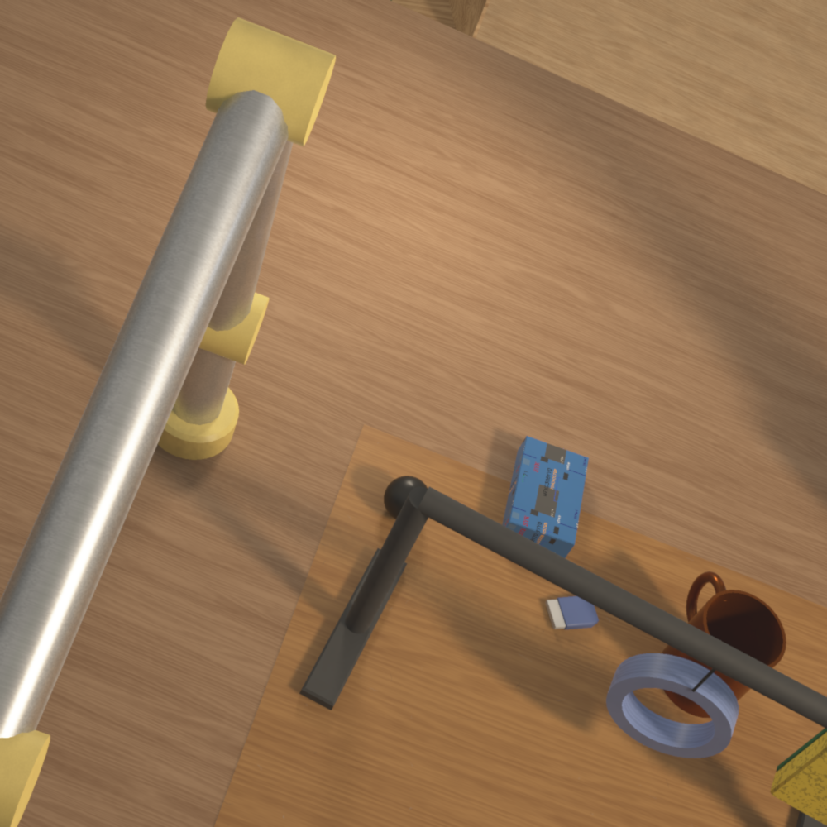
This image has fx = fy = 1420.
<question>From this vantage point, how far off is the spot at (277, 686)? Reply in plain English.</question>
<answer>Roughly 3.8 ft.</answer>
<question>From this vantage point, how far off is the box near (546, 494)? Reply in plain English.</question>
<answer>Roughly 4.4 ft.</answer>
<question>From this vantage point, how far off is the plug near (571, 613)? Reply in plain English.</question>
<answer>Roughly 4.2 ft.</answer>
